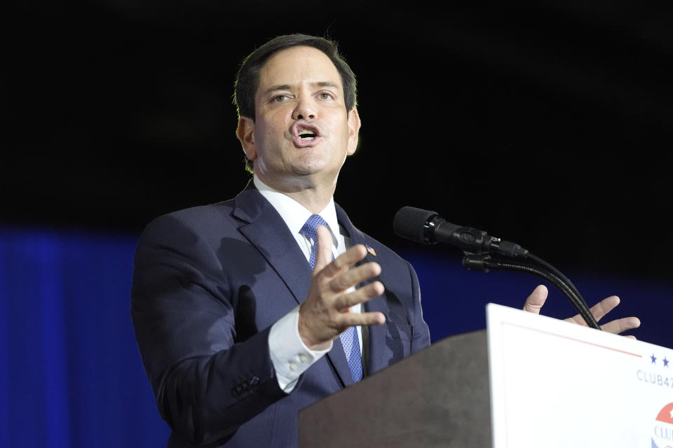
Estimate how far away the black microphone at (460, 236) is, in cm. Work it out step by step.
Opposite edges: (393, 218), (528, 252)
Real span across the line of sight ~ 17.1 cm
Span in the image = sqrt((528 - 393)**2 + (252 - 218)**2) = 139 px
Focal length ~ 3070 px
Distance = focal length * real span / span in the image = 3070 * 17.1 / 139 = 377.7 cm
